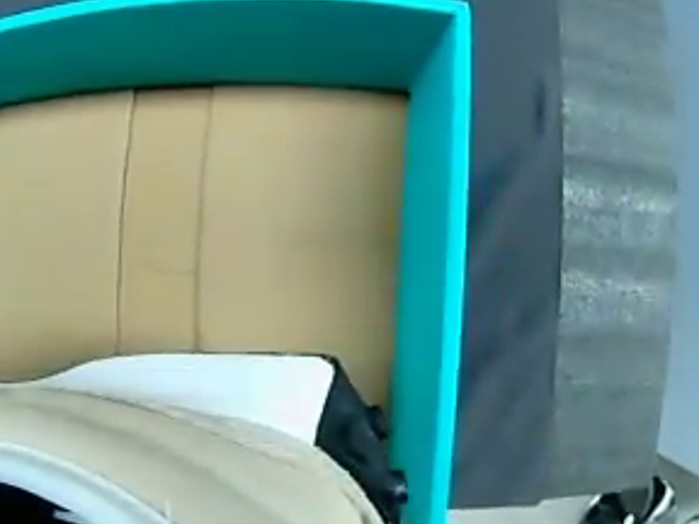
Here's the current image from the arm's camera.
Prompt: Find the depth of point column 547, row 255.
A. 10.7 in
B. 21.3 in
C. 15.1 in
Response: C.

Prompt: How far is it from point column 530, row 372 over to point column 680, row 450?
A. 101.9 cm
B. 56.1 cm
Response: B.

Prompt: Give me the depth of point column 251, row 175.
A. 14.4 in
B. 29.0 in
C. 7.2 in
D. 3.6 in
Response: A.

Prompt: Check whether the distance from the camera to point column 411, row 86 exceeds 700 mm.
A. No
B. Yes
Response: A.

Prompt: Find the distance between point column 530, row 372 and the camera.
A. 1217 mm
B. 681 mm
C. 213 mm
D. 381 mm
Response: D.

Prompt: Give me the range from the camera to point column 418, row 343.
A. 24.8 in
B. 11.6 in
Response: B.

